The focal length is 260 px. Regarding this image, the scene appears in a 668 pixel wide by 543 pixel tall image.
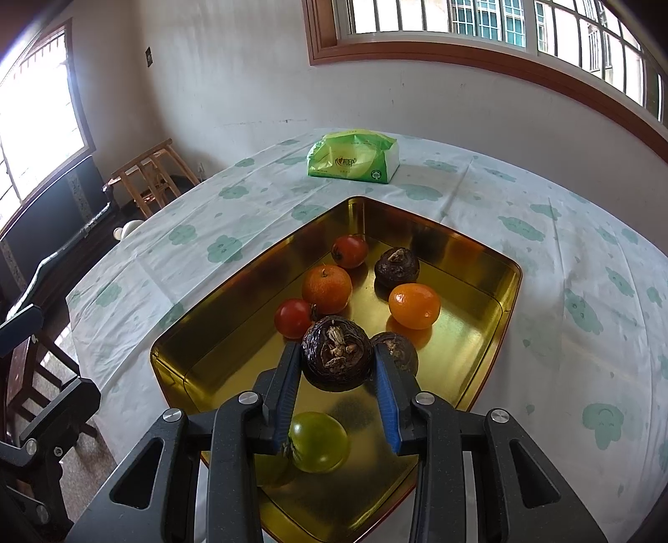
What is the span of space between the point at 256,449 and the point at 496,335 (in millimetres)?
178

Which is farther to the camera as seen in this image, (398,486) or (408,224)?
(408,224)

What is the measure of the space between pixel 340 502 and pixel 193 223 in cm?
39.8

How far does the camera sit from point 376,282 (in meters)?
0.232

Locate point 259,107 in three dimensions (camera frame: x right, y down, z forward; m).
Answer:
(-0.375, -0.867, 1.016)

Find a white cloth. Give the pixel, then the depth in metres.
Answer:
(542, 258), 0.232 metres

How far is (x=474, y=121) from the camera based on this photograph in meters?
0.565

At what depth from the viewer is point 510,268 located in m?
0.169

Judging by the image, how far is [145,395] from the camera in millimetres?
166

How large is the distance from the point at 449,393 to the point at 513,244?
0.673ft

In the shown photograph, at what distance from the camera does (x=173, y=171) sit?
5.076ft

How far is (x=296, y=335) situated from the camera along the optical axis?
0.610 ft

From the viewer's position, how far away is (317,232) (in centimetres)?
23.1

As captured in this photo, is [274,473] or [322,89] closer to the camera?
[274,473]

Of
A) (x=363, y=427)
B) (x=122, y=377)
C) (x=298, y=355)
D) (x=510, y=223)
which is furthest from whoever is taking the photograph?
(x=510, y=223)

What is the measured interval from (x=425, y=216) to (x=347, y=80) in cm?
76.3

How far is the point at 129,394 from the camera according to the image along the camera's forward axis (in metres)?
0.166

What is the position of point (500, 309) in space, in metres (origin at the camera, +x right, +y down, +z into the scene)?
(0.147, 0.024, 0.194)
